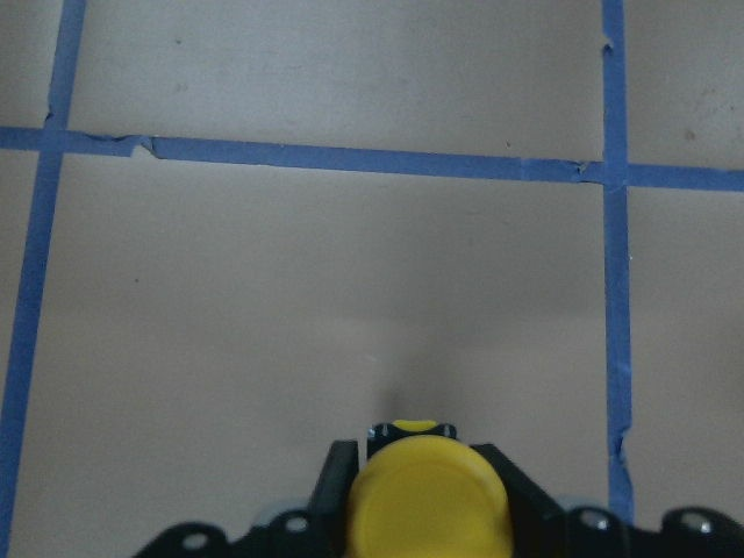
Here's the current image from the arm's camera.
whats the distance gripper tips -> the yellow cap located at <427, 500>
Around 2.5 cm.
